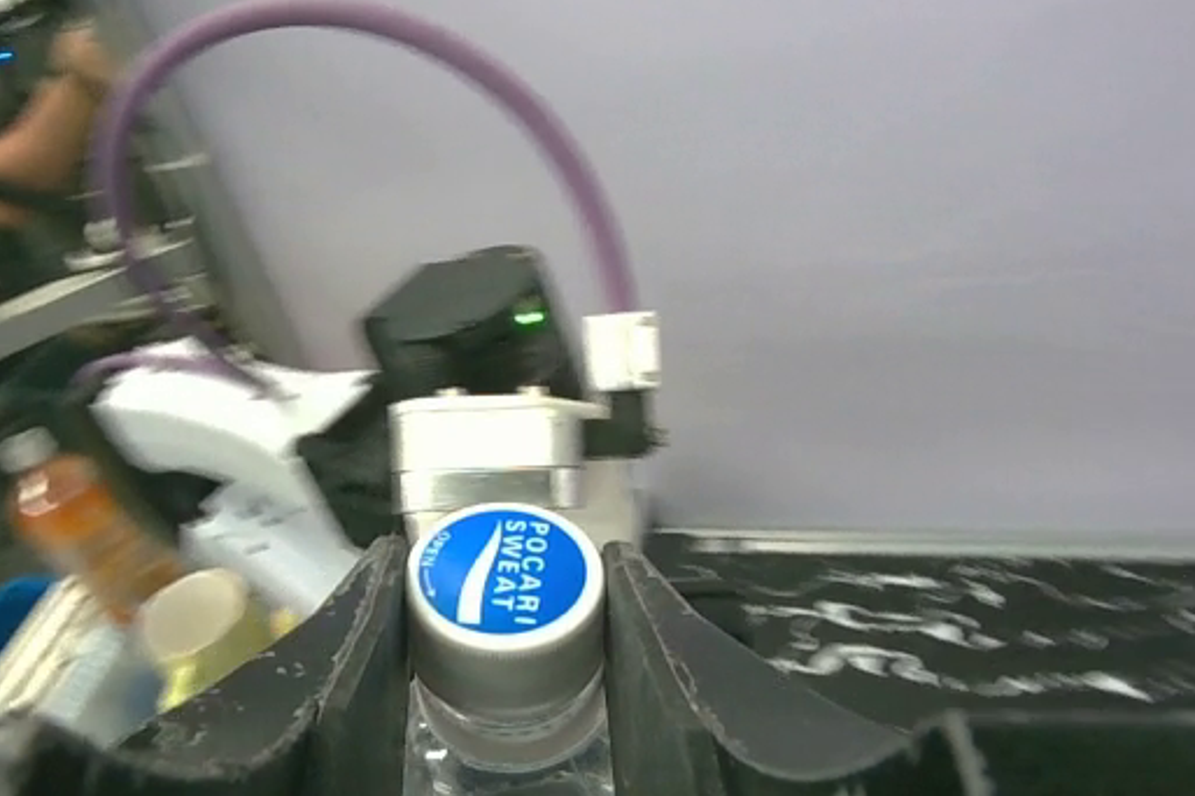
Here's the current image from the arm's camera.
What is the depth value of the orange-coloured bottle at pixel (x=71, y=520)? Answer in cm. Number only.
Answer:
77.4
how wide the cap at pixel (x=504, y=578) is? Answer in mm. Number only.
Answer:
26
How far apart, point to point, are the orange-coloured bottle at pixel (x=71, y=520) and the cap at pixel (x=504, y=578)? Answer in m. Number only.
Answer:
0.752
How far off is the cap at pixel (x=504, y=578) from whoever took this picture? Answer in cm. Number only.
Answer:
12.9
